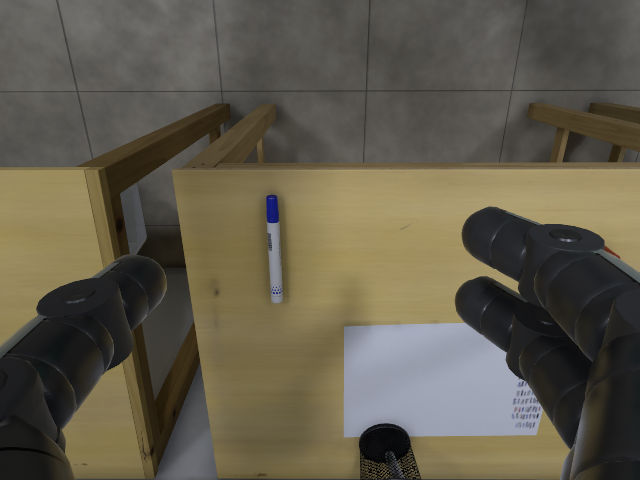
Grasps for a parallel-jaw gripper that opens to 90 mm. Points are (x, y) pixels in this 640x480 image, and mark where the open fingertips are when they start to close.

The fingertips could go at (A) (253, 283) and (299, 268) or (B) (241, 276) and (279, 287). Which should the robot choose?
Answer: A

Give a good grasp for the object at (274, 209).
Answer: [[260, 249], [290, 248]]

